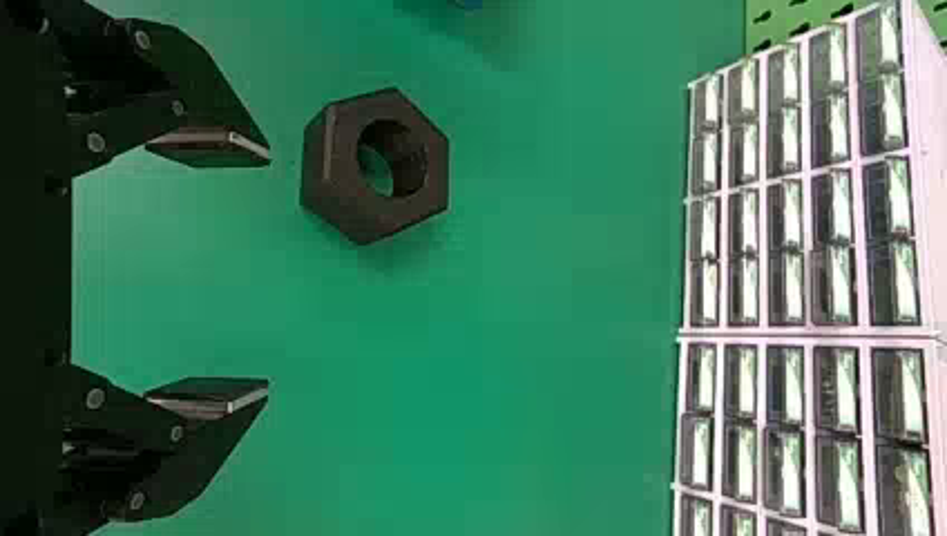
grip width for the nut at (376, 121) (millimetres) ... 90
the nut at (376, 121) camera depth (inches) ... 11.7
